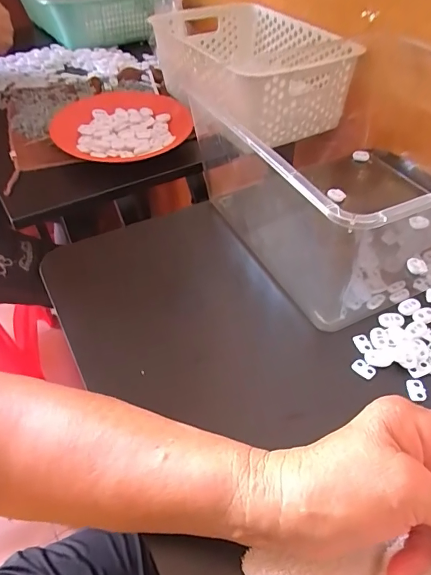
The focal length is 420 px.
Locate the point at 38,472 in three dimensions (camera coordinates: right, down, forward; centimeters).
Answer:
(-10.3, 10.9, 24.9)

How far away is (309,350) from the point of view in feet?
1.270

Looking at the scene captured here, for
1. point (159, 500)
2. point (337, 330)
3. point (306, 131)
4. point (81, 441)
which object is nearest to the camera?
point (159, 500)

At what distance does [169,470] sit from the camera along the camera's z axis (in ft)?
0.748

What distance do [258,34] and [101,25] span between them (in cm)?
31.8

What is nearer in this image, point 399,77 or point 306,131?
point 399,77

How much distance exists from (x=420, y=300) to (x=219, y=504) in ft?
0.933

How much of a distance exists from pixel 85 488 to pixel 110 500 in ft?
0.052

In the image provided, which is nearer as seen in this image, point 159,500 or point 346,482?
point 346,482

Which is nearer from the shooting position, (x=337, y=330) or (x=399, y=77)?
(x=337, y=330)

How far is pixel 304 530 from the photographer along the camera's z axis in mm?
193

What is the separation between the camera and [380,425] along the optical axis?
0.203m

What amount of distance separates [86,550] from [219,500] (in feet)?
0.947

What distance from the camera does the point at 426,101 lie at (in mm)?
538

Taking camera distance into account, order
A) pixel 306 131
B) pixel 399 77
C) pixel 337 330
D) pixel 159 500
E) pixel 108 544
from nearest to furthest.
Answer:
1. pixel 159 500
2. pixel 337 330
3. pixel 108 544
4. pixel 399 77
5. pixel 306 131

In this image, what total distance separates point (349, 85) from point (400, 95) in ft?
0.274

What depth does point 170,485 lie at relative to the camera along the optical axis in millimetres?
224

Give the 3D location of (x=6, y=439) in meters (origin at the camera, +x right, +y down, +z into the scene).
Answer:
(-0.127, 0.093, 0.261)

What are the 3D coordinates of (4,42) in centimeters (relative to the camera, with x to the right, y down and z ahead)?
(-32.2, -37.4, 67.4)

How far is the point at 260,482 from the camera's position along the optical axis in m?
0.209

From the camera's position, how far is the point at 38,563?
405 mm

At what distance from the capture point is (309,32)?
671 mm

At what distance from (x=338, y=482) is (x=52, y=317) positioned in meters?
1.290
